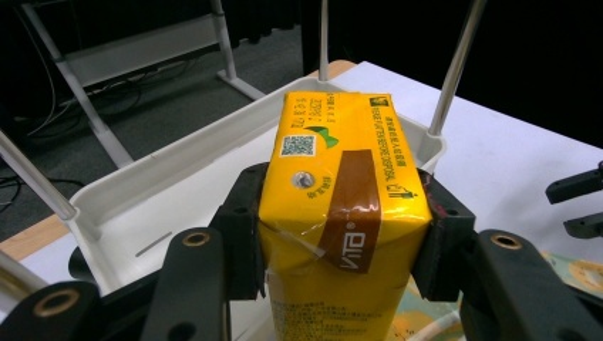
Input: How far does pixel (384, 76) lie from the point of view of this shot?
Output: Approx. 54.9 centimeters
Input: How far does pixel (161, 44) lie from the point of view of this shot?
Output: Approx. 148.9 centimeters
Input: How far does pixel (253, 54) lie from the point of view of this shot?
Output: Approx. 209.2 centimeters
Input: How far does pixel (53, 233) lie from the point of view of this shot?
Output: Approx. 35.2 centimeters
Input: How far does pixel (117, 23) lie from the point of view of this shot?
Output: Approx. 143.8 centimeters
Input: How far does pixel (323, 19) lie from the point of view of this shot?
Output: Approx. 34.6 centimeters
